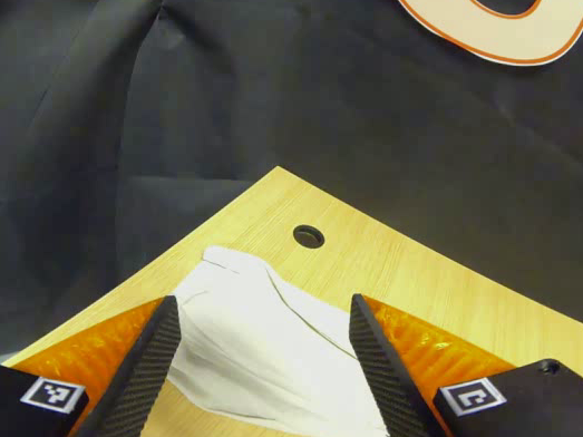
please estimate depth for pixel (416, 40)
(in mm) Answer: about 372 millimetres
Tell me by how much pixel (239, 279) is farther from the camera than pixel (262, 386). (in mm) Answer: about 57 millimetres
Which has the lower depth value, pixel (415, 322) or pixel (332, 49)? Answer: pixel (415, 322)
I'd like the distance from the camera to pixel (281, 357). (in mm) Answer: about 358 millimetres
